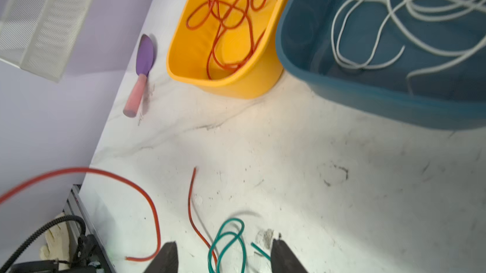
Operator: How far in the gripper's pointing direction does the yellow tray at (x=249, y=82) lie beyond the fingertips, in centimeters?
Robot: About 14 cm, forward only.
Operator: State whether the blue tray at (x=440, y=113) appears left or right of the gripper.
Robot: Right, no doubt.
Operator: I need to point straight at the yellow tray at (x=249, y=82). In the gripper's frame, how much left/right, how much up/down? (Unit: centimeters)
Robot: To center the yellow tray at (x=249, y=82) on the tool axis, the gripper moves 3 cm right and 4 cm up.
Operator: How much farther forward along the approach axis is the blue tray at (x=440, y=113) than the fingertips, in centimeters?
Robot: Close to 3 cm.
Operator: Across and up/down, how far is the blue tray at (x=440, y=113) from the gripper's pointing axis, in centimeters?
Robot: Aligning the claw with the blue tray at (x=440, y=113) in the end effector's frame takes 11 cm right and 5 cm up.
